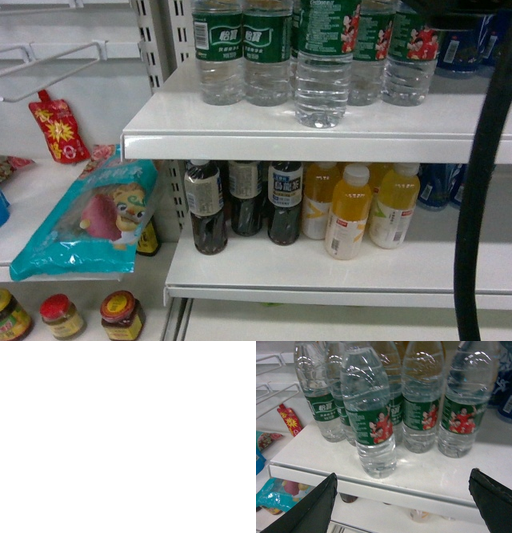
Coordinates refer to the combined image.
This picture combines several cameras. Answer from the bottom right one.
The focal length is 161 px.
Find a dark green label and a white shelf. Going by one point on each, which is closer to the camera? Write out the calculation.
Dark green label: pixel (372, 417), depth: about 19.7 cm
White shelf: pixel (436, 473), depth: about 28.2 cm
Depths: 19.7 < 28.2
Closer: dark green label
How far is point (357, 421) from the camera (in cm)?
20.1
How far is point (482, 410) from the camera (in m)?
0.235
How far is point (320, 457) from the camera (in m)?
0.340
